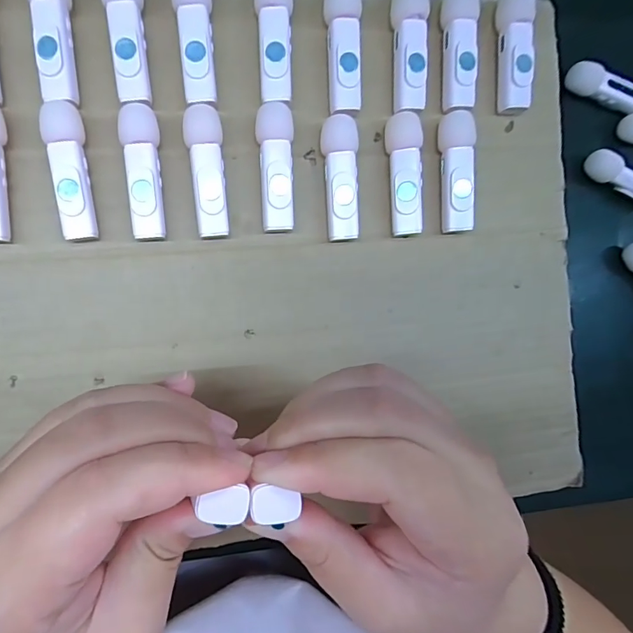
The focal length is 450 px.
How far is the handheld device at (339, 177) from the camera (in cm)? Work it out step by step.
Edges: (338, 113), (339, 241)
True size ≈ 6.9 cm
Size in the image = √((339 − 338)² + (241 − 113)²) = 128 px
Depth = focal length × true size ÷ size in the image = 450 × 6.9 ÷ 128 = 24.3 cm
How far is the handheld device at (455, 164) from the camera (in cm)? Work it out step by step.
Edges: (456, 110), (456, 232)
True size ≈ 6.9 cm
Size in the image = 232 − 110 = 122 px
Depth = focal length × true size ÷ size in the image = 450 × 6.9 ÷ 122 = 25.5 cm
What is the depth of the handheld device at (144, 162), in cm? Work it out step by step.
Edges: (136, 102), (146, 240)
True size ≈ 7.0 cm
Size in the image = √((146 − 136)² + (240 − 102)²) = 138 px
Depth = focal length × true size ÷ size in the image = 450 × 7.0 ÷ 138 = 22.8 cm
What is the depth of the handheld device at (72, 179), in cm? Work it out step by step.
Edges: (57, 100), (80, 240)
True size ≈ 7.0 cm
Size in the image = √((80 − 57)² + (240 − 100)²) = 142 px
Depth = focal length × true size ÷ size in the image = 450 × 7.0 ÷ 142 = 22.2 cm
